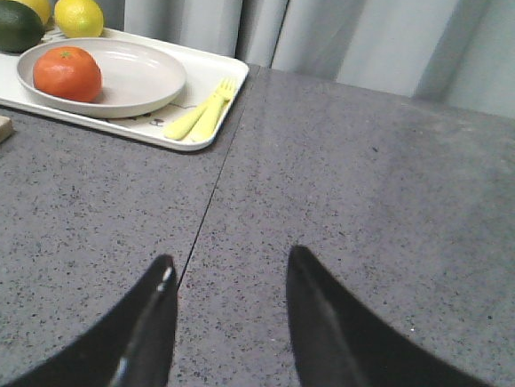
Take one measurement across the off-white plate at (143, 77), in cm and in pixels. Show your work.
Physical size ≈ 19.3 cm
Edges: (19, 77), (185, 77)
Size in the image = 185 - 19 = 166 px
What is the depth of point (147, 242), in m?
0.347
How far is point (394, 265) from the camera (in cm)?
36.8
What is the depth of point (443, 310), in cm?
33.6
